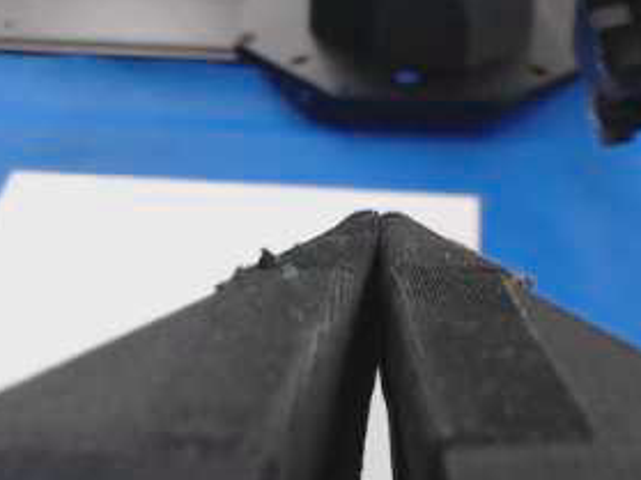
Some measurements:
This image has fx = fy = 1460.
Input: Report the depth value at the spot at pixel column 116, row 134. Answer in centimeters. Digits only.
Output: 72.8
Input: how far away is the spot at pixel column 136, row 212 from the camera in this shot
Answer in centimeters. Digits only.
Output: 66.3
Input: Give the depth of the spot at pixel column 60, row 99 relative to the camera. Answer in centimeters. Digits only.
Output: 75.8
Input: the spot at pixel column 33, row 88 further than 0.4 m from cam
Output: Yep
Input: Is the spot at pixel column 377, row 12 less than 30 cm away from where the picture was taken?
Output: Nope
